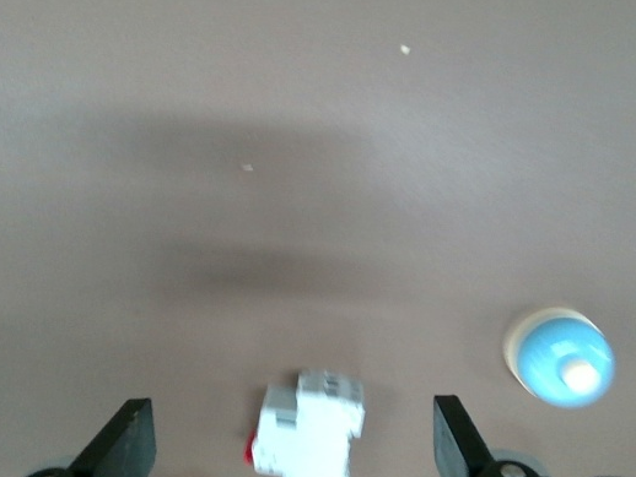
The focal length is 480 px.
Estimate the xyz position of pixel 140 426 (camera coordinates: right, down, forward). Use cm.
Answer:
(-5.2, 5.5, 14.0)

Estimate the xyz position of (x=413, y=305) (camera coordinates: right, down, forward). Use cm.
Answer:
(6.6, 4.7, 33.1)

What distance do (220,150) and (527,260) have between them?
221 mm

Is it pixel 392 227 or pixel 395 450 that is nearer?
pixel 392 227

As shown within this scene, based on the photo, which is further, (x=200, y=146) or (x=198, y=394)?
(x=198, y=394)

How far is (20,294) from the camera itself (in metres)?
0.34

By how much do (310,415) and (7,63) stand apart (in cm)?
30.7

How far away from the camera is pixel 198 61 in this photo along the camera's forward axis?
0.31m

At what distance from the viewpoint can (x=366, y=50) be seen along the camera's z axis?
303mm

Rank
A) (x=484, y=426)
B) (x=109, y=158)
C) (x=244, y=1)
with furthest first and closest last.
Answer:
(x=484, y=426), (x=109, y=158), (x=244, y=1)

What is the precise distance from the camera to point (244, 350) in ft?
1.12

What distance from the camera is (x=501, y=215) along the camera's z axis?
1.041 feet

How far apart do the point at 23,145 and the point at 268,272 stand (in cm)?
18.8

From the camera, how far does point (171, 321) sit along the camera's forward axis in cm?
34.1

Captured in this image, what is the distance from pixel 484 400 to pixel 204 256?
225 mm

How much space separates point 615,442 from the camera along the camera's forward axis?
342 mm

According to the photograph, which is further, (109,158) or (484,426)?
(484,426)

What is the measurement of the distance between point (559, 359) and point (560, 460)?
10.4 cm

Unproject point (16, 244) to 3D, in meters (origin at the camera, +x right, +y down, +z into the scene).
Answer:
(-0.213, 0.004, 0.336)

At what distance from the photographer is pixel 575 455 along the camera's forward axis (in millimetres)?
345

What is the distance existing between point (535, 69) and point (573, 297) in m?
0.16

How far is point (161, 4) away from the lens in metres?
0.30

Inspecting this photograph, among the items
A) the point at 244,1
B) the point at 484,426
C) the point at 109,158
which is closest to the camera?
the point at 244,1
